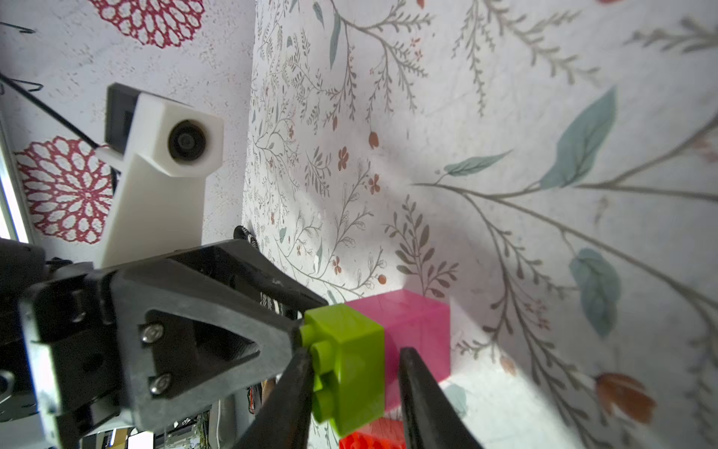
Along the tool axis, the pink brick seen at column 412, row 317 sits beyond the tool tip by 1.2 centimeters.
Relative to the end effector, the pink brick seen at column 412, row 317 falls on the right.
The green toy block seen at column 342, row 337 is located 1.9 centimeters from the end effector's fingertips.
